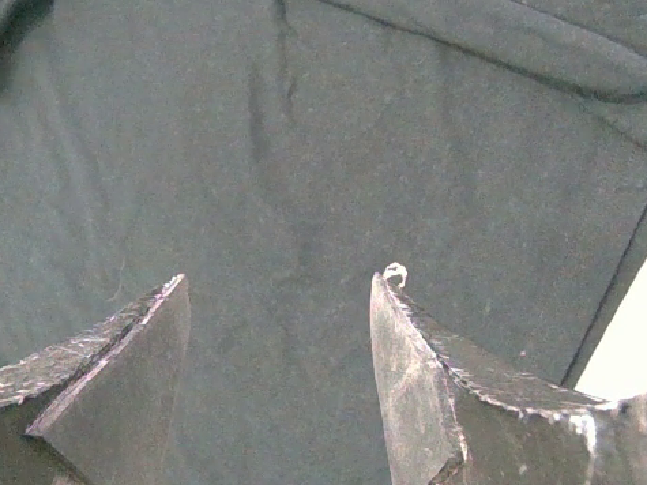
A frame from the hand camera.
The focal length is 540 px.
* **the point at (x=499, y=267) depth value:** 27.6 centimetres
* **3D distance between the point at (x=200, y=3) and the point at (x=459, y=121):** 20.7 centimetres
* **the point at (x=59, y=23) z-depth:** 42.6 centimetres
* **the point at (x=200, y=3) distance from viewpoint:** 37.0 centimetres
